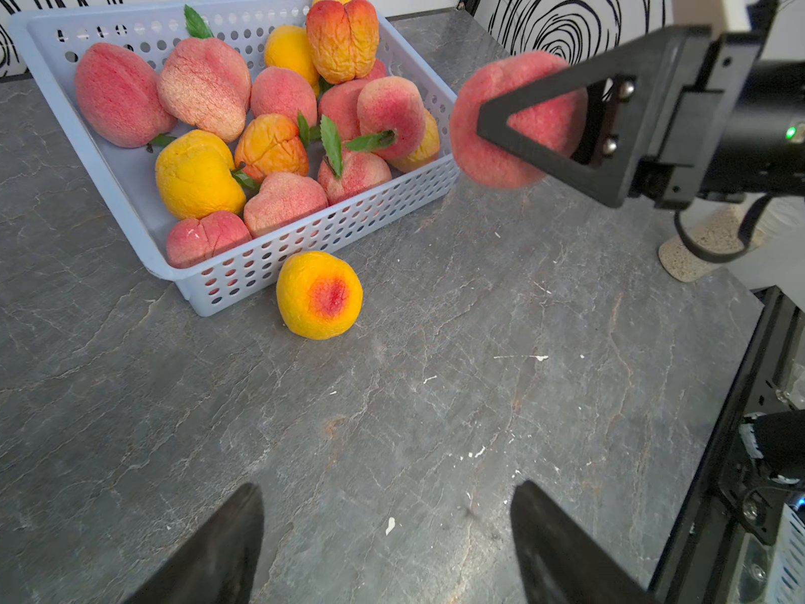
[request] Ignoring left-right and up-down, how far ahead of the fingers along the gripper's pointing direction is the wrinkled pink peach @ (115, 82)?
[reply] 26.4 cm
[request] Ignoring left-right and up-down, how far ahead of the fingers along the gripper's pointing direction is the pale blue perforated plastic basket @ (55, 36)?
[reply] 27.5 cm
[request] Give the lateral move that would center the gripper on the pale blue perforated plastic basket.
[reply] 26.8 cm to the left
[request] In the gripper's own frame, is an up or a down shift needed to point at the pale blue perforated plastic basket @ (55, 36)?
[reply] up
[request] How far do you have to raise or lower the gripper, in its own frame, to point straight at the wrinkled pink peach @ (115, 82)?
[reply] 11.5 cm up
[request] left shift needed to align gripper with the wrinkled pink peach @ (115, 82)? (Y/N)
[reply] Y
